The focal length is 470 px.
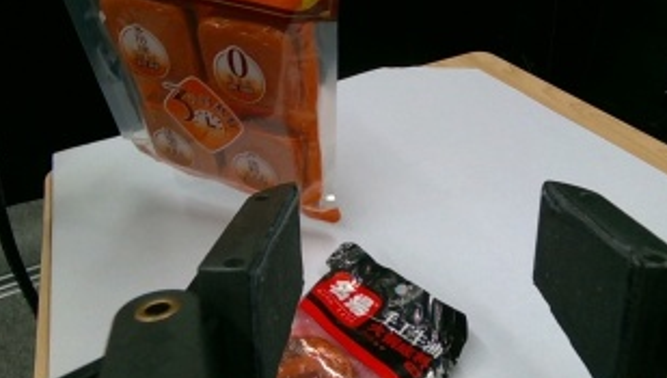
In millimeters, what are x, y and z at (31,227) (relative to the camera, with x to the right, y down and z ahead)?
(-854, 110, 1418)

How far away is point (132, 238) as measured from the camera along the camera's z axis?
0.402 m

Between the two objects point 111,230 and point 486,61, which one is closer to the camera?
point 111,230

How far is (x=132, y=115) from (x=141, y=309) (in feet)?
0.994

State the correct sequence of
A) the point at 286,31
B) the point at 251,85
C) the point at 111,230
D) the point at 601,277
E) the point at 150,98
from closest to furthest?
the point at 601,277 < the point at 286,31 < the point at 251,85 < the point at 150,98 < the point at 111,230

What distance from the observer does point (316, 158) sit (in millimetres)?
289

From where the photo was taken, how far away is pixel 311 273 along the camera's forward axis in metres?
0.355

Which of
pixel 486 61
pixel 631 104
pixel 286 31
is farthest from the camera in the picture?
pixel 631 104

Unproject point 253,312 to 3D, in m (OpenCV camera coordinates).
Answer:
(-0.012, 0.018, 0.071)

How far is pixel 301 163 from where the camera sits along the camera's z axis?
29.3cm

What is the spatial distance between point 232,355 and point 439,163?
39.8 cm

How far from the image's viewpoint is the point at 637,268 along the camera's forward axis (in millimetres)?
64

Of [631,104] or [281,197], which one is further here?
[631,104]

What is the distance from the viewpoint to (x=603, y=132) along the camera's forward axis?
0.487 metres

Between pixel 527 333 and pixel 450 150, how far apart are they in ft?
0.712

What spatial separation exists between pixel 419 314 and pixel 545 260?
218 mm

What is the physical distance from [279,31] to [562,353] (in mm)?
254

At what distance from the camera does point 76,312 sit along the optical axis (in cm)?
34.8

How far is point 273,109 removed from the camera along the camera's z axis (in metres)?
0.277

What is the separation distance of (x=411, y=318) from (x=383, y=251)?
0.074 meters

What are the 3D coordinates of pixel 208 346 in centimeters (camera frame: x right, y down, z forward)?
(-1.6, 2.1, 6.5)

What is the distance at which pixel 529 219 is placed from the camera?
37.7 centimetres

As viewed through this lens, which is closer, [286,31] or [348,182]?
[286,31]
